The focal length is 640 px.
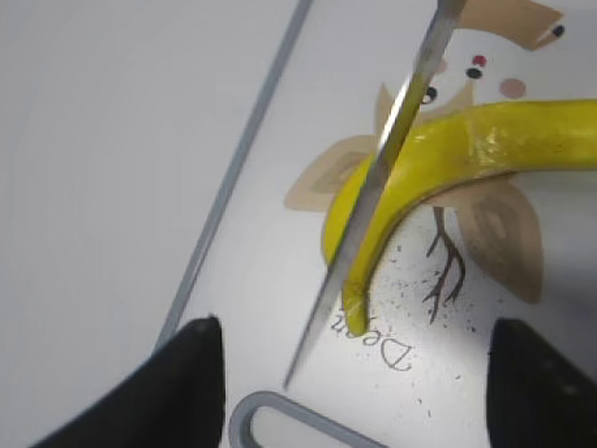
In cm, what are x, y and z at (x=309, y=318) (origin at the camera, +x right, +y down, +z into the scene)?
(0.6, 5.0, 34.0)

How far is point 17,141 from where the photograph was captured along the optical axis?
1.356 ft

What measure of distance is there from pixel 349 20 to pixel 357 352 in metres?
0.180

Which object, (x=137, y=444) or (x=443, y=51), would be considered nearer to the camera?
(x=137, y=444)

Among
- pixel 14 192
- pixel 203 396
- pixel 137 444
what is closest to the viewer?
pixel 137 444

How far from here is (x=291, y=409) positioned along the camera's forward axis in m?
0.337

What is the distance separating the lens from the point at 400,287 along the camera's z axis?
326 mm

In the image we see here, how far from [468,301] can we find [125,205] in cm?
20.5

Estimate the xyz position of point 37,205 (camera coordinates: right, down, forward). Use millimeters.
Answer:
(-159, -12, 404)

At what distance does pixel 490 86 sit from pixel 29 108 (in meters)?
0.281

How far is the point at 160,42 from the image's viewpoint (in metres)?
0.388

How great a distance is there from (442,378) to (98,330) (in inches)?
7.83

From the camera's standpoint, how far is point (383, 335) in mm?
327

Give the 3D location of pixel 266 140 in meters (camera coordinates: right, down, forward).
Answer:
(-0.018, -0.047, 0.357)

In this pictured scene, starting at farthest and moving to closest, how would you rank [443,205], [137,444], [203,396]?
[443,205]
[203,396]
[137,444]

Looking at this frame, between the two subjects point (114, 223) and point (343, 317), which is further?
point (114, 223)

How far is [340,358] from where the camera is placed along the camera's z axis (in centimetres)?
33.3

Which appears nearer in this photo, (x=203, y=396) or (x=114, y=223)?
(x=203, y=396)

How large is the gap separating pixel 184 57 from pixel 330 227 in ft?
0.486

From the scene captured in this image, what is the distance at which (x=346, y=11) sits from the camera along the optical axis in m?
0.351

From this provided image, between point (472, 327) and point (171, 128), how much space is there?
20.5 centimetres

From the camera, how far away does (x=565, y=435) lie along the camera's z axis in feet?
0.266

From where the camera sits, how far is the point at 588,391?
9.0 centimetres
